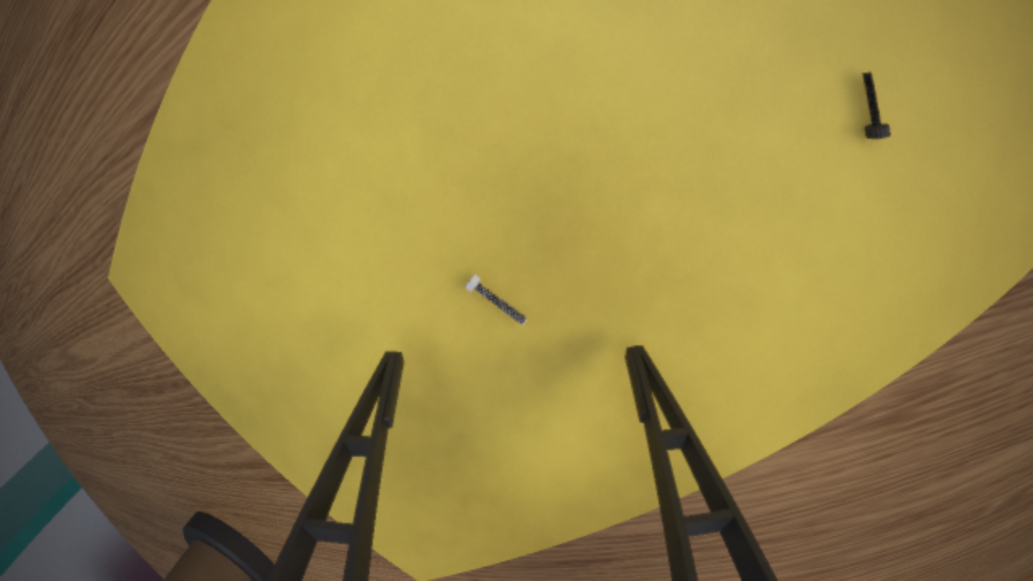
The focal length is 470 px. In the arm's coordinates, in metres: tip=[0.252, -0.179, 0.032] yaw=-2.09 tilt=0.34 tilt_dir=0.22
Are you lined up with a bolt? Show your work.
Bolt: pixel (494, 299)
Spot straight below the gripper: (526, 324)
Error right in the image ≈ -0.008 m
Error up in the image ≈ 0.009 m
Image right, in the arm's axes = (cos(yaw), sin(yaw)) = (cos(-2.09), sin(-2.09)) = (-0.496, -0.868)
Image up, in the arm's axes = (-sin(yaw), cos(yaw)) = (0.868, -0.496)
Move = error right · image right + error up · image up = -0.008 · (-0.496, -0.868) + 0.009 · (0.868, -0.496) = (0.012, 0.002) m
New position = tip + move = (0.252, -0.179) + (0.012, 0.002) = (0.264, -0.177) m
Distance to move = √(0.012² + 0.002²) = 0.012 m
Lined up (within 0.02 m)? 0.012 < 0.02, so yes
